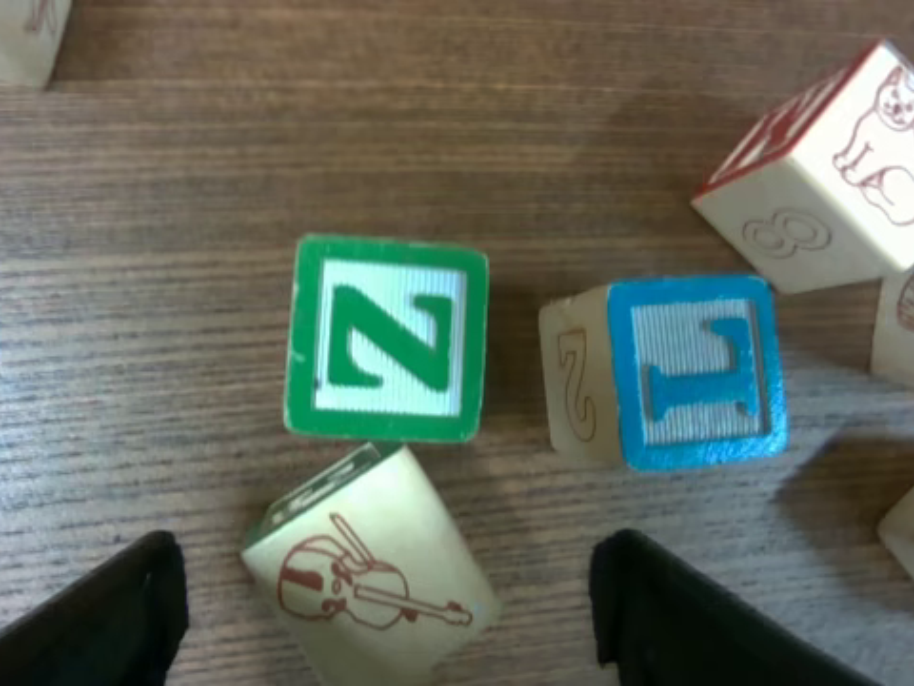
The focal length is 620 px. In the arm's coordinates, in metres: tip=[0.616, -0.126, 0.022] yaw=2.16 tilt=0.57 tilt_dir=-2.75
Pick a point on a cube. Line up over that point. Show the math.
Cube: at (661, 372)
Spot straight below the gripper: (393, 560)
Offset right in the image ≈ 0.043 m
Offset up in the image ≈ 0.030 m
Image right, in the arm's axes = (cos(yaw), sin(yaw)) = (cos(2.16), sin(2.16)) = (-0.556, 0.831)
Image up, in the arm's axes = (-sin(yaw), cos(yaw)) = (-0.831, -0.556)
Move = offset right · image right + offset up · image up = 0.043 · (-0.556, 0.831) + 0.030 · (-0.831, -0.556) = (-0.049, 0.019) m
Target = tip + move = (0.616, -0.126) + (-0.049, 0.019) = (0.567, -0.107) m
Length of the move = √((-0.049)² + 0.019²) = 0.053 m
Already lined up (within 0.02 m)? 0.053 ≥ 0.02, so no
